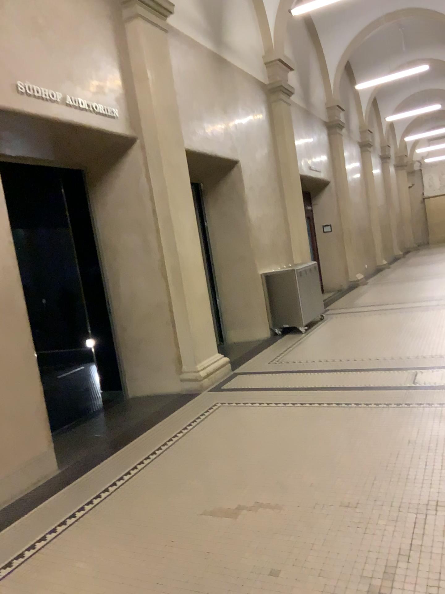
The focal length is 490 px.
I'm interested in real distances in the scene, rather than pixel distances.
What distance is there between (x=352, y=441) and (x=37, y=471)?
88.3 inches

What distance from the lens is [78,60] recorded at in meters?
4.46

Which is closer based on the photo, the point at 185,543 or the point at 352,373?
the point at 185,543

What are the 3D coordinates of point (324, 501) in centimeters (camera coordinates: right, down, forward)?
(56, 114, 269)

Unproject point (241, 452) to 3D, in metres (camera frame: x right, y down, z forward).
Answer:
(0.14, 1.15, 3.51)

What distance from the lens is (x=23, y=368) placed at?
3.53 meters

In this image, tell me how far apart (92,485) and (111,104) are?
3486mm

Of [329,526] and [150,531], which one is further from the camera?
[150,531]

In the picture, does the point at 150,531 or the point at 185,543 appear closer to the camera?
the point at 185,543

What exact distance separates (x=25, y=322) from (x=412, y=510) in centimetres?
277

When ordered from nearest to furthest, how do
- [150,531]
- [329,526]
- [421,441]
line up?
[329,526] → [150,531] → [421,441]

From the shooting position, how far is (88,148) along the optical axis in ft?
15.8

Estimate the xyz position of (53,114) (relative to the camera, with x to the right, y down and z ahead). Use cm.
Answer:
(-138, -145, 405)

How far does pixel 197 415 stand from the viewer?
4457 mm

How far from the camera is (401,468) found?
291 centimetres

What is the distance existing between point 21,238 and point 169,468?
2.42 meters

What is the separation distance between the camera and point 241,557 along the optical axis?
7.61 feet

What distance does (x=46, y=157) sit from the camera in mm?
4508

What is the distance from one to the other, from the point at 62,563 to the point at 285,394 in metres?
2.61

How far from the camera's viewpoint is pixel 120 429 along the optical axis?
4422 millimetres

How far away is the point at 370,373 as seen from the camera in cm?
471

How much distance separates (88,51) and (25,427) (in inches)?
134

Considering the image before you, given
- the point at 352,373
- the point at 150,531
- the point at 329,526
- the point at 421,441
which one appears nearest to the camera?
the point at 329,526
